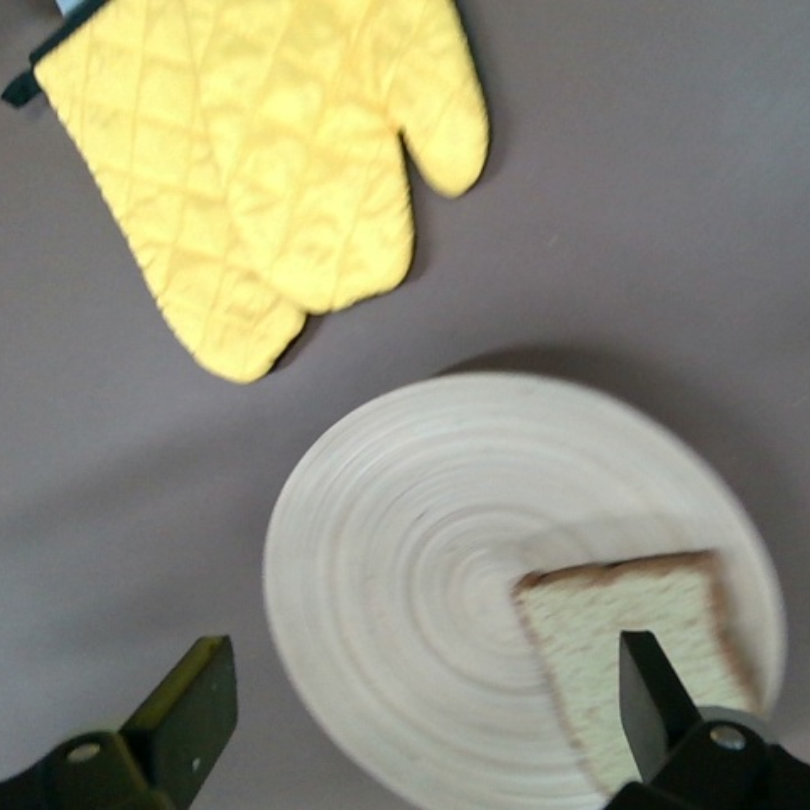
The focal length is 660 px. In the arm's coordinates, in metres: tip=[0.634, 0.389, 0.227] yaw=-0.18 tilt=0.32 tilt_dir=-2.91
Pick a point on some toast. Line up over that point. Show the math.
Toast: at (589, 638)
Spot straight below the gripper: (555, 433)
Gap right in the picture ~ 0.022 m
Gap up in the picture ~ -0.115 m
Picture right, in the arm's axes = (cos(yaw), sin(yaw)) = (cos(-0.18), sin(-0.18)) = (0.984, -0.179)
Picture up, in the arm's axes = (-sin(yaw), cos(yaw)) = (0.179, 0.984)
Move = gap right * picture right + gap up * picture up = 0.022 * (0.984, -0.179) + (-0.115) * (0.179, 0.984) = (0.001, -0.117) m
New position = tip + move = (0.634, 0.389) + (0.001, -0.117) = (0.635, 0.272) m
Distance to move = sqrt(0.001**2 + (-0.117)**2) = 0.117 m
Lined up before moving (within 0.02 m)? 0.117 >= 0.02, so no
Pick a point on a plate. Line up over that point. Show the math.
Plate: at (417, 542)
Spot straight below the gripper: (555, 433)
Gap right in the picture ~ -0.085 m
Gap up in the picture ~ -0.077 m
Picture right, in the arm's axes = (cos(yaw), sin(yaw)) = (cos(-0.18), sin(-0.18)) = (0.984, -0.179)
Picture up, in the arm's axes = (-sin(yaw), cos(yaw)) = (0.179, 0.984)
Move = gap right * picture right + gap up * picture up = -0.085 * (0.984, -0.179) + (-0.077) * (0.179, 0.984) = (-0.097, -0.061) m
New position = tip + move = (0.634, 0.389) + (-0.097, -0.061) = (0.537, 0.328) m
Distance to move = sqrt((-0.097)**2 + (-0.061)**2) = 0.115 m
Lined up before moving (within 0.02 m)? 0.115 >= 0.02, so no
